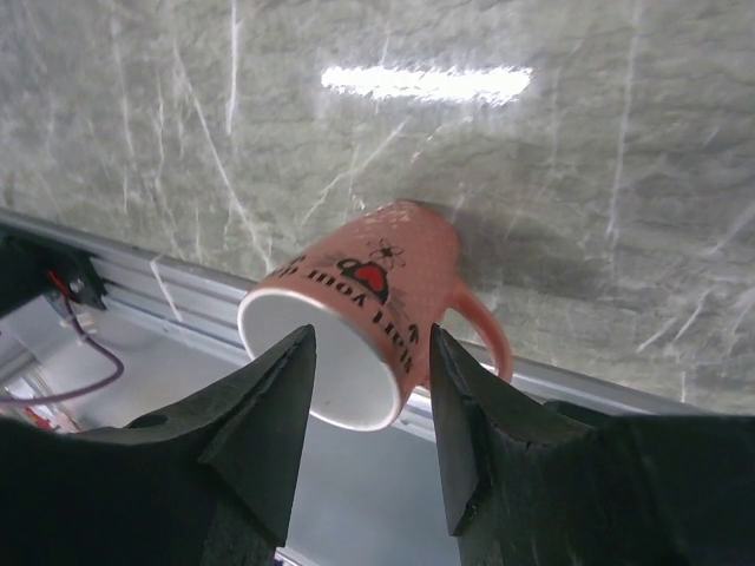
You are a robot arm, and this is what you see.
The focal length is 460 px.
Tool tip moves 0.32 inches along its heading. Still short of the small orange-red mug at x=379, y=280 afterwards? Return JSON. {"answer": true}
